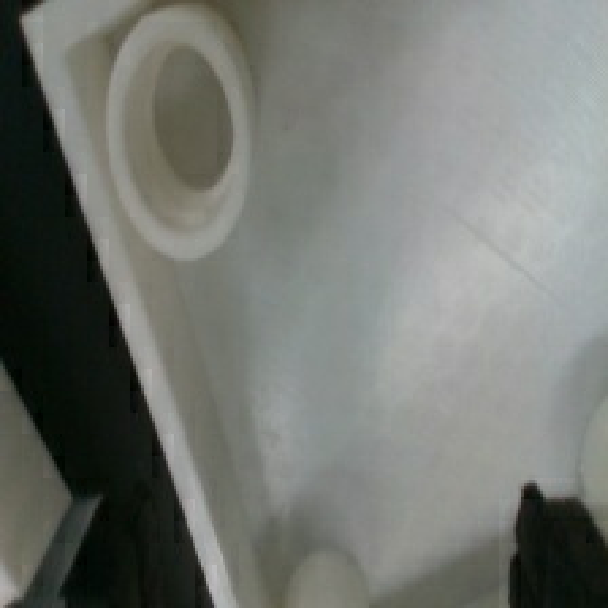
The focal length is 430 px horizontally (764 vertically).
- What's the distance to the round socket at pixel 177,123 from the camera position?
- 0.124 m
- Estimate depth: pixel 213,492.
- 0.130 m
- What's the distance to pixel 498,348 from the camera position?
- 0.146 m
- From the camera, how far is pixel 324,584?
- 0.145 m
